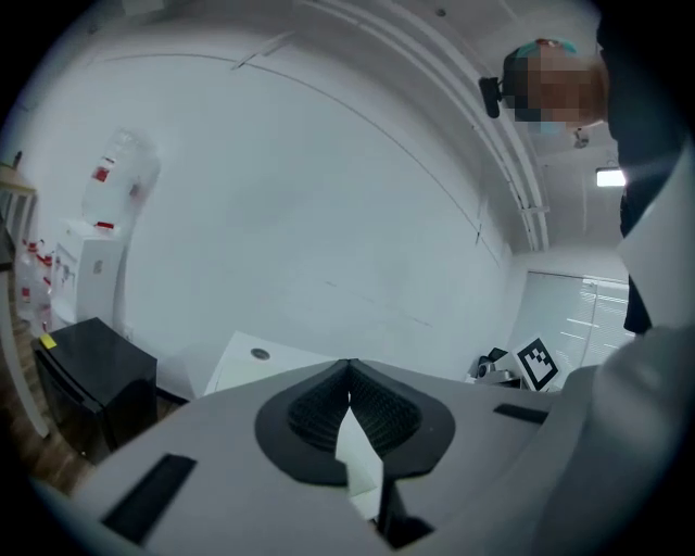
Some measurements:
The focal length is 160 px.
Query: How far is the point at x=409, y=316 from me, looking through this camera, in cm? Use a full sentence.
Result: The point at x=409, y=316 lies at roughly 111.3 centimeters from the camera.
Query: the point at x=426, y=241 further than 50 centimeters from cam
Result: yes
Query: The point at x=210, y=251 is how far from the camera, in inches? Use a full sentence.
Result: The range from the camera to the point at x=210, y=251 is 24.7 inches.
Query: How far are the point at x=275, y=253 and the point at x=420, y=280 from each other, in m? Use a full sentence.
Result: The real-world distance between the point at x=275, y=253 and the point at x=420, y=280 is approximately 0.955 meters.
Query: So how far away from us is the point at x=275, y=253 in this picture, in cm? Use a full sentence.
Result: The camera is separated from the point at x=275, y=253 by 74.5 centimeters.
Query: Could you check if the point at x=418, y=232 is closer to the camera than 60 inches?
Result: yes
